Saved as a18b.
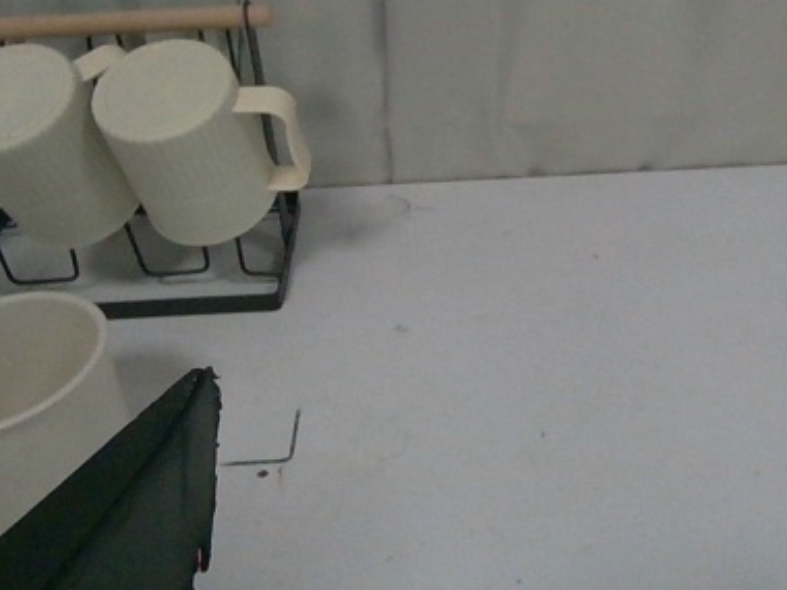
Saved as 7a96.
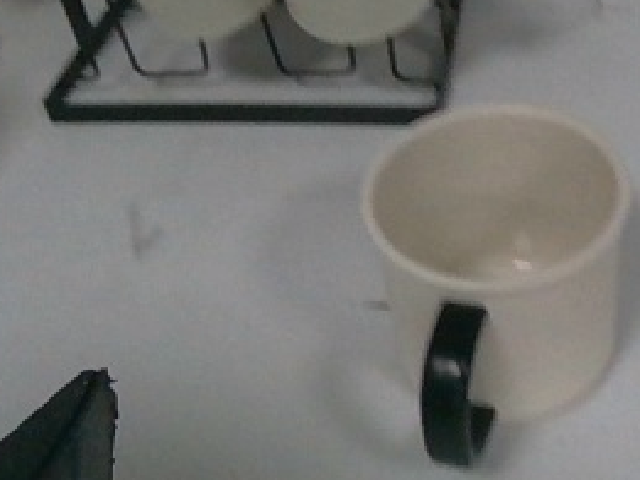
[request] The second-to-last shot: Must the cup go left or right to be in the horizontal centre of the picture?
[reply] right
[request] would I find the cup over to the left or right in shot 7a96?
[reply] right
